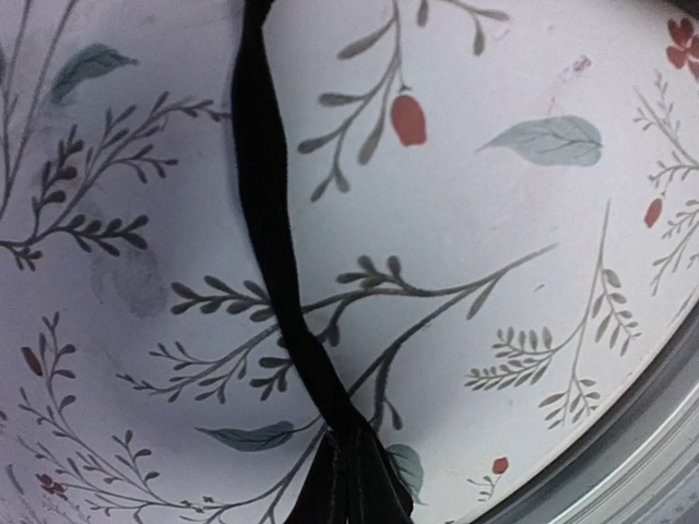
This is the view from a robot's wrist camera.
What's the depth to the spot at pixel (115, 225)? 0.076 m
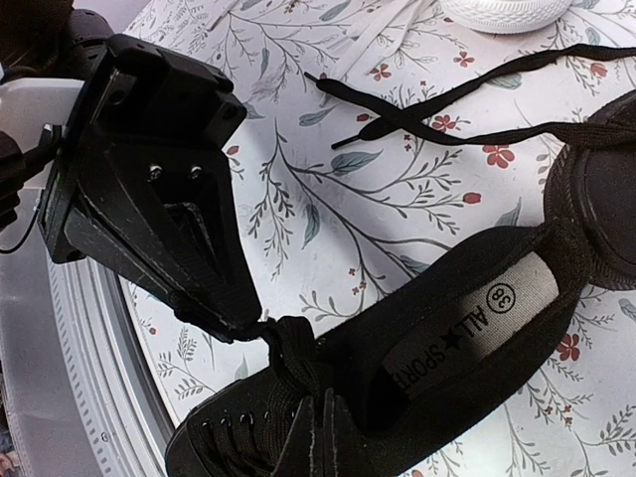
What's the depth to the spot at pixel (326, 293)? 0.186 m
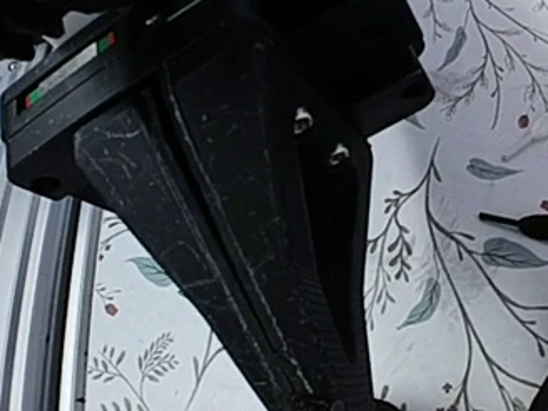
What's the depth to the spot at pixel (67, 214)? 0.347 m
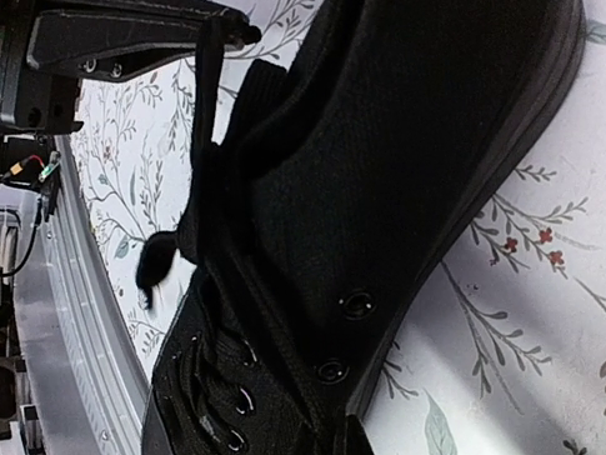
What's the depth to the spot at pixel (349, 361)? 0.094 m
